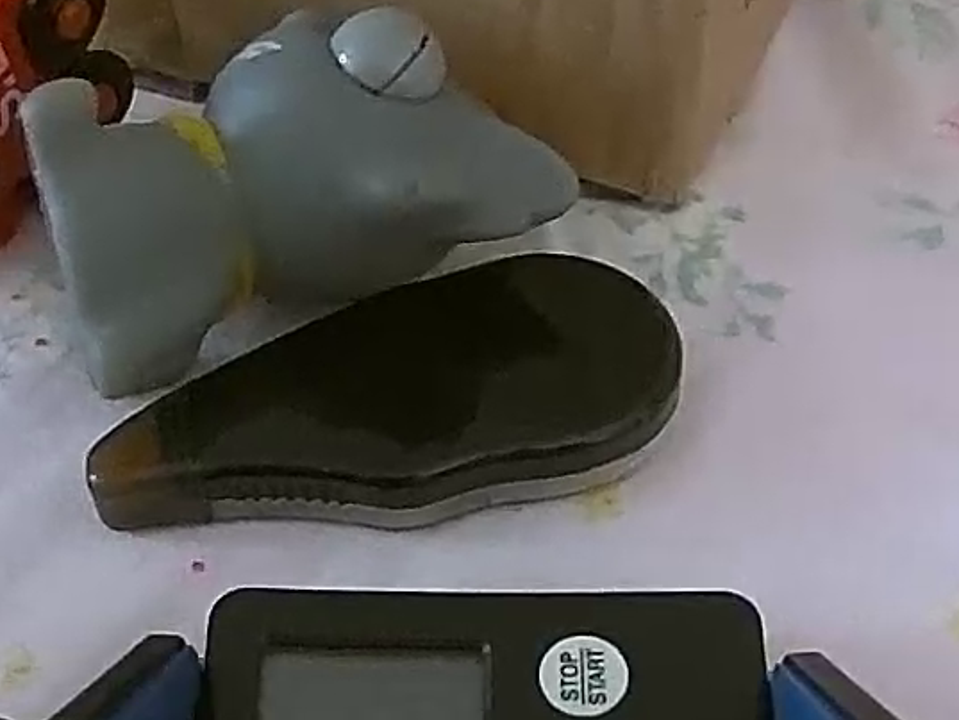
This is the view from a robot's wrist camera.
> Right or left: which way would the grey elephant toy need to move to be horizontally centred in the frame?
right
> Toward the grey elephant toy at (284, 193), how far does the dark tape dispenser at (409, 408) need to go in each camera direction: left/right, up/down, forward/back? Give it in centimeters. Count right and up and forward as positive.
[-1.7, +2.9, -0.4]
